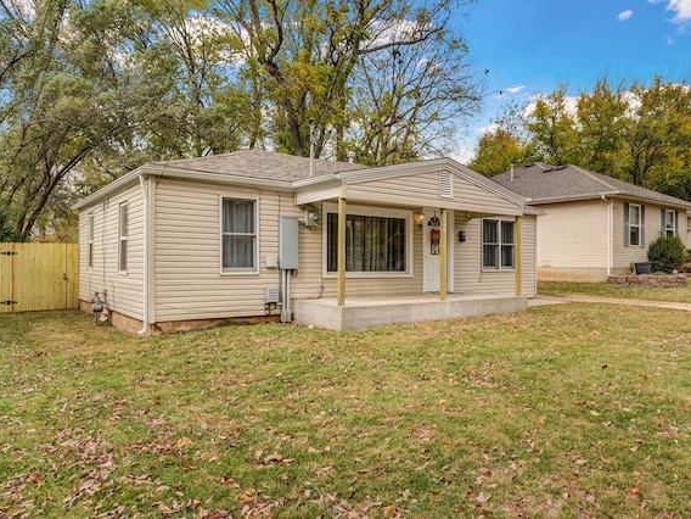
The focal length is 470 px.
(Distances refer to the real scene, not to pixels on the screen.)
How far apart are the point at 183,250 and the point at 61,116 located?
8.70 metres

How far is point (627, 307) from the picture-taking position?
1087 cm

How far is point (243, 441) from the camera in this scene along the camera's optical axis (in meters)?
3.89

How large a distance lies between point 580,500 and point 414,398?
2.01m

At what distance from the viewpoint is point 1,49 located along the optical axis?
13.7m

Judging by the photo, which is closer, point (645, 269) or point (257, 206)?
point (257, 206)

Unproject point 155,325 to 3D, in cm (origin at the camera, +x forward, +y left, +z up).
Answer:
(805, 324, -113)

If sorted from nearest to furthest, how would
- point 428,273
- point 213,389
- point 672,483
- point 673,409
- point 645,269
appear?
1. point 672,483
2. point 673,409
3. point 213,389
4. point 428,273
5. point 645,269

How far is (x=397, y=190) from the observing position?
8924 mm

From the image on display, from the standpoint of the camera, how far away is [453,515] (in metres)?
2.81

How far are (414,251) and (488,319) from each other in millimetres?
2447

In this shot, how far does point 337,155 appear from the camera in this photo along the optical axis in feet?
73.4

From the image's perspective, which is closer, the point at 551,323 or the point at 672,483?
the point at 672,483

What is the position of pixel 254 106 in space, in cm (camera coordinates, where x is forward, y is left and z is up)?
(2156, 415, 701)

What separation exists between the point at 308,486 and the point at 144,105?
15420 mm

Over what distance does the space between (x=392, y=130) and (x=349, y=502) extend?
20.6 metres

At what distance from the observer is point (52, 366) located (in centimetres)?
635

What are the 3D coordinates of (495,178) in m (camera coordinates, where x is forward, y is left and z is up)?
(22.95, -7.44, 4.01)

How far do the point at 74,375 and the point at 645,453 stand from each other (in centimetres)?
611

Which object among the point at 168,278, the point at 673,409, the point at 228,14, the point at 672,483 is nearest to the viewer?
the point at 672,483

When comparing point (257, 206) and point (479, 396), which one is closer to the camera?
point (479, 396)

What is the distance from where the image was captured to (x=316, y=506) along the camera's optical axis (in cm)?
295

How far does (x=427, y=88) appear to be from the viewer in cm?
2126
